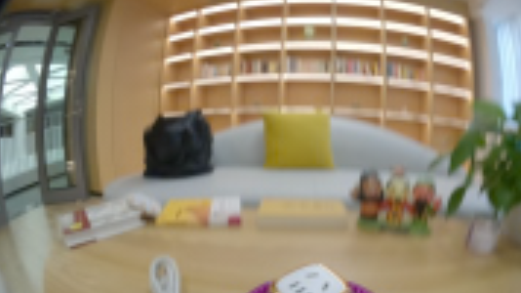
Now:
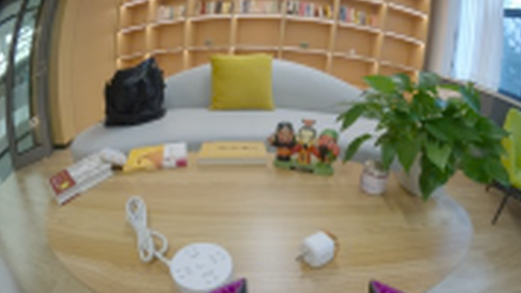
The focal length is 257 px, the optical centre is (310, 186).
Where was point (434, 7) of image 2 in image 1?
[475, 54]
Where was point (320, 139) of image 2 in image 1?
[415, 190]
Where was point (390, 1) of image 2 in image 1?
[434, 52]
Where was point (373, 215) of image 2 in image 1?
[494, 278]
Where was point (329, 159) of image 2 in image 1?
[426, 215]
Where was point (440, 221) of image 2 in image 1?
out of view
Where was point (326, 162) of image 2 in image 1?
[422, 219]
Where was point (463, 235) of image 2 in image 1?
out of view
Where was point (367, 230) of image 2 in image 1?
out of view
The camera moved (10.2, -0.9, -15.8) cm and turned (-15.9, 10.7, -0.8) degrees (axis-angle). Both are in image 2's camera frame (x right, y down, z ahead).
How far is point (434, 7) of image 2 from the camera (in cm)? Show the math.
Match in image 1: (475, 54)
Lens distortion: too large to triangulate
Depth by eye ≈ 240.2 cm
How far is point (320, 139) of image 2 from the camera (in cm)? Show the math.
Match in image 1: (415, 190)
Lens distortion: too large to triangulate
Depth by eye ≈ 70.5 cm
